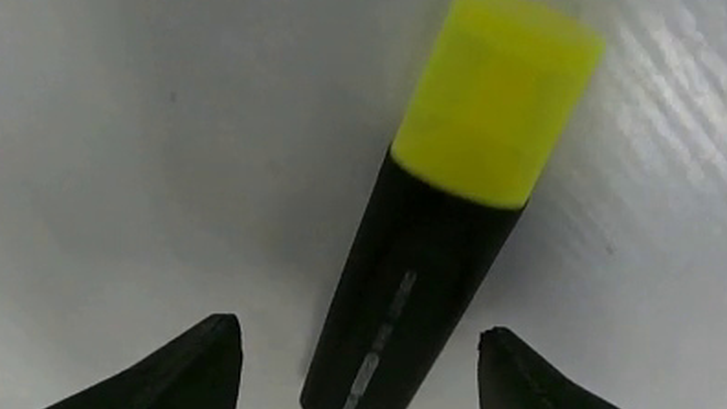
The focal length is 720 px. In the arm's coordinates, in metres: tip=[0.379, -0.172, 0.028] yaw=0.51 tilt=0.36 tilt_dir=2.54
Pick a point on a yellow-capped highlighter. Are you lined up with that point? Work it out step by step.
Yellow-capped highlighter: pixel (432, 254)
Going straight down, the gripper lands at: (358, 333)
Offset right in the picture ≈ 0.014 m
Offset up in the picture ≈ 0.022 m
Picture right, in the arm's axes = (cos(yaw), sin(yaw)) = (cos(0.51), sin(0.51)) = (0.873, 0.488)
Picture up, in the arm's axes = (-sin(yaw), cos(yaw)) = (-0.488, 0.873)
Move = offset right × picture right + offset up × picture up = 0.014 × (0.873, 0.488) + 0.022 × (-0.488, 0.873) = (0.001, 0.026) m
Target = tip + move = (0.379, -0.172) + (0.001, 0.026) = (0.380, -0.146) m
Length of the move = √(0.001² + 0.026²) = 0.026 m
Lined up (within 0.02 m)? 0.026 ≥ 0.02, so no
